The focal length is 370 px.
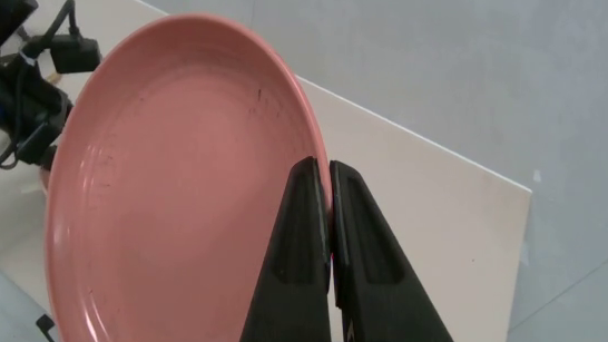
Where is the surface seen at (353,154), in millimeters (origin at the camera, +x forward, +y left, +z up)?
(679, -91, 31)

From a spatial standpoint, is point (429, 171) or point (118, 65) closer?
point (118, 65)

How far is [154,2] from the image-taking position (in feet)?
2.934

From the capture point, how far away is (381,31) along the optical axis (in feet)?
2.119

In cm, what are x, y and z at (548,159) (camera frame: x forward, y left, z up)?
(61.1, -40.6, 1.8)

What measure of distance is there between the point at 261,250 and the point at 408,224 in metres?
0.479

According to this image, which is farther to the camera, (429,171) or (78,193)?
(429,171)

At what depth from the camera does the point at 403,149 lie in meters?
0.702

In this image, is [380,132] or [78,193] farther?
[380,132]

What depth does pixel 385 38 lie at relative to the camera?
64.8 centimetres

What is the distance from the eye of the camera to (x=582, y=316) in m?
0.724

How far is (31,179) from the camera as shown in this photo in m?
0.463

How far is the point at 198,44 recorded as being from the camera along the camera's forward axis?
151 millimetres

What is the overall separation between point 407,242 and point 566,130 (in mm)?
309

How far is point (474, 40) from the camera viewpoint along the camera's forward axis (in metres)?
0.579

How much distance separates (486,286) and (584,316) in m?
0.377

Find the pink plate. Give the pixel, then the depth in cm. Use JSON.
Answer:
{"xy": [175, 205], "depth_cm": 16.5}

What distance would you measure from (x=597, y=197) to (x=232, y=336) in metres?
0.689
